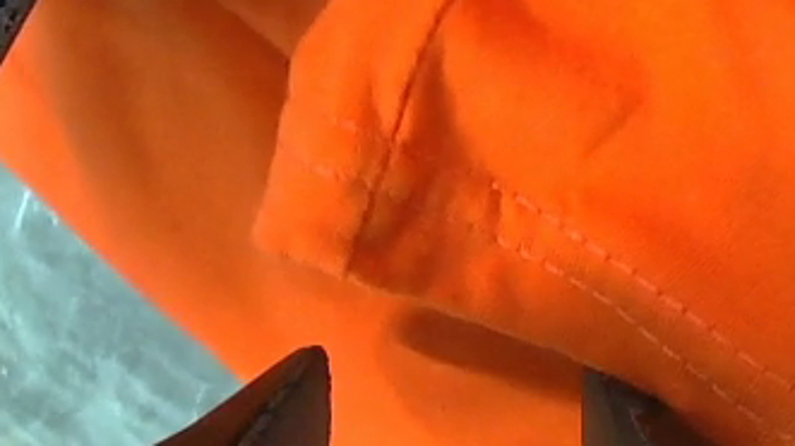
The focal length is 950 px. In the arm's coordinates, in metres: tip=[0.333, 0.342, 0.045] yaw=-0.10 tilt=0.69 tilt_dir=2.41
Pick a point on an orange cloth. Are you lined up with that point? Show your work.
Orange cloth: at (692, 41)
Going straight down, the gripper lands at: (481, 345)
Offset right in the image ≈ 0.033 m
Offset up in the image ≈ 0.058 m
Image right, in the arm's axes = (cos(yaw), sin(yaw)) = (cos(-0.10), sin(-0.10)) = (0.995, -0.100)
Image up, in the arm's axes = (-sin(yaw), cos(yaw)) = (0.100, 0.995)
Move = offset right × image right + offset up × image up = 0.033 × (0.995, -0.100) + 0.058 × (0.100, 0.995) = (0.039, 0.054) m
New position = tip + move = (0.333, 0.342) + (0.039, 0.054) = (0.372, 0.396) m
Length of the move = √(0.039² + 0.054²) = 0.067 m
Lined up (within 0.02 m)? 0.067 ≥ 0.02, so no
